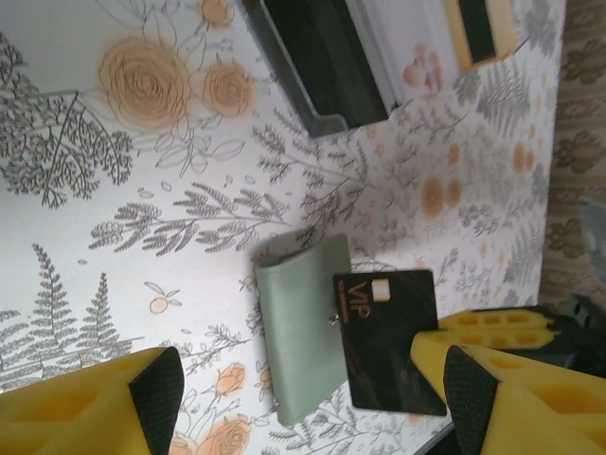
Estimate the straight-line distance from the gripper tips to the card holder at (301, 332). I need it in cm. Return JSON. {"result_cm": 13.4}
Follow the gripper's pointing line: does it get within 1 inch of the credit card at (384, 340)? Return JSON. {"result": false}
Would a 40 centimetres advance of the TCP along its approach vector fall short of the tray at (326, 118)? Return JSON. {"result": false}
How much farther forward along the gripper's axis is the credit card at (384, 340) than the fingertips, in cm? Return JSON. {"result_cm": 8.6}
